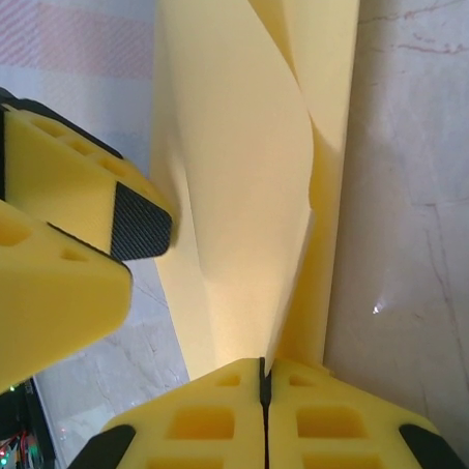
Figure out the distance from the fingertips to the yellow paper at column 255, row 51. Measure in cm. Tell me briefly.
Close to 7.5 cm.
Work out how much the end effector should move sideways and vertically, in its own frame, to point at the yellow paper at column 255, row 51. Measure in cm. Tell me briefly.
You'd move 0.3 cm left and 6.8 cm up.
